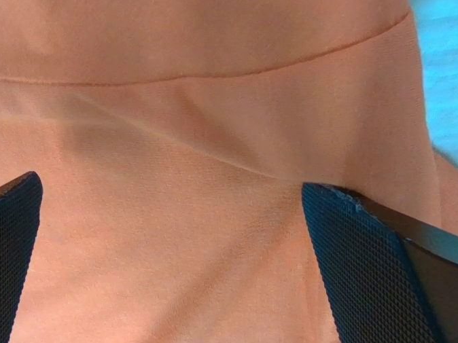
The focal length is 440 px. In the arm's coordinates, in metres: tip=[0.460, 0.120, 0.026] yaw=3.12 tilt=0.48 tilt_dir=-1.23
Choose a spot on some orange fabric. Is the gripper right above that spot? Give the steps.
Orange fabric: pixel (135, 38)
Going straight down, the gripper lands at: (179, 159)
Gap right in the image ≈ -0.014 m
Gap up in the image ≈ 0.045 m
Image right, in the arm's axes = (cos(yaw), sin(yaw)) = (cos(3.12), sin(3.12)) = (-1.000, 0.022)
Image up, in the arm's axes = (-sin(yaw), cos(yaw)) = (-0.022, -1.000)
Move = gap right × image right + gap up × image up = -0.014 × (-1.000, 0.022) + 0.045 × (-0.022, -1.000) = (0.013, -0.045) m
Goal = tip + move = (0.460, 0.120) + (0.013, -0.045) = (0.473, 0.075) m
Length of the move = √(0.013² + (-0.045)²) = 0.047 m
Lined up (within 0.02 m)? 0.047 ≥ 0.02, so no
